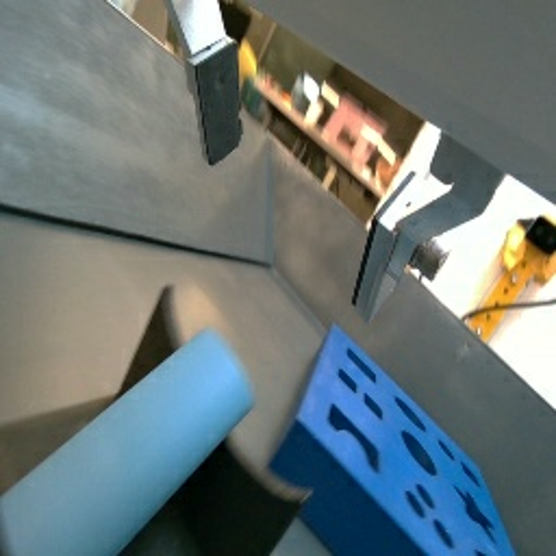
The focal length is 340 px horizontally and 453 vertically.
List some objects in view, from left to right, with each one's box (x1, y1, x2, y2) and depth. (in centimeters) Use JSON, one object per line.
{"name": "light blue cylinder", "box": [0, 330, 254, 556], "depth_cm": 12.8}
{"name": "black curved object", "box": [119, 287, 311, 556], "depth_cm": 17.3}
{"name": "blue box with cutouts", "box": [271, 326, 515, 556], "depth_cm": 26.6}

